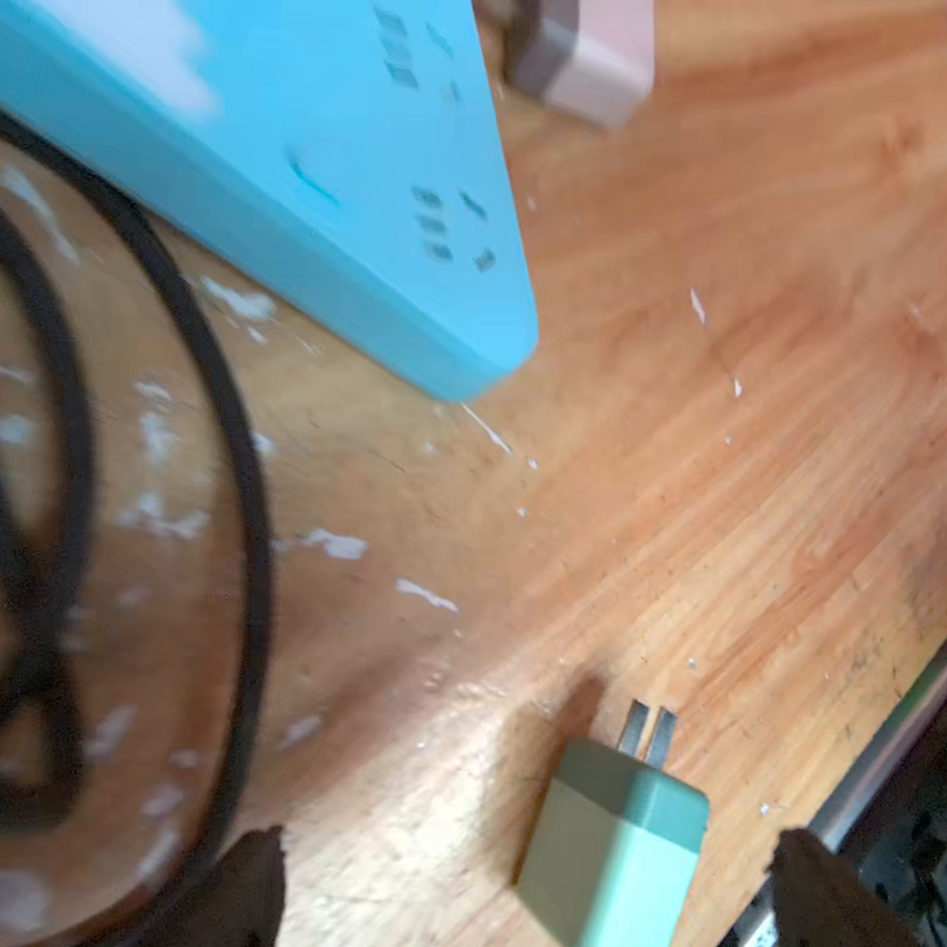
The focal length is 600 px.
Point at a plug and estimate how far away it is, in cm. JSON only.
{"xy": [618, 861], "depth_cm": 14.6}
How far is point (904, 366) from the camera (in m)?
0.29
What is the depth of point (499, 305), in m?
0.16
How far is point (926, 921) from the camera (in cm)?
24.0
